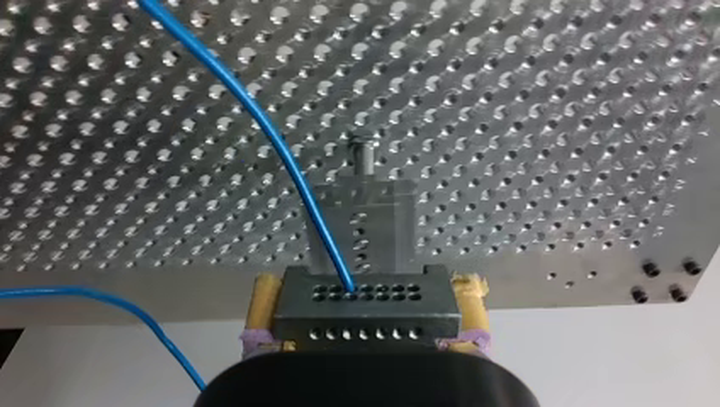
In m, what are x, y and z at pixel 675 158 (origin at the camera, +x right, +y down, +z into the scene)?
(0.192, -0.036, 0.315)

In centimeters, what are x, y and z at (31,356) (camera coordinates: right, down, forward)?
(-30.3, 12.8, 46.9)

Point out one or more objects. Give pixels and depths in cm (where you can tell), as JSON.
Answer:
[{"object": "grey connector", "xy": [365, 314]}, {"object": "blue cable", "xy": [287, 160]}, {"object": "grey holder", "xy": [365, 207], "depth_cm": 19.4}]

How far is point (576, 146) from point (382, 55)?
13.1 cm

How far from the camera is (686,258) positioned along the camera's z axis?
0.371 metres

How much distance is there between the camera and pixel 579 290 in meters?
0.393

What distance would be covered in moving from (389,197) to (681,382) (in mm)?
427

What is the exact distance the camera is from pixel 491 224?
34.8 cm

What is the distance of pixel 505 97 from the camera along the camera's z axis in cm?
28.7

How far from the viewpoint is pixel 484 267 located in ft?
1.230

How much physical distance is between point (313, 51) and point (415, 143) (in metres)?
0.080

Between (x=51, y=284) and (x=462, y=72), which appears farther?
(x=51, y=284)

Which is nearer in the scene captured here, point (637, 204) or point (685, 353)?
point (637, 204)

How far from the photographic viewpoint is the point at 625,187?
329 mm

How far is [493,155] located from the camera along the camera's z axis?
1.024 feet

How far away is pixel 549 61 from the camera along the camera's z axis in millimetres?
274

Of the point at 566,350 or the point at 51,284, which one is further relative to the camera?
the point at 566,350

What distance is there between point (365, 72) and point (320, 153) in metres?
0.059
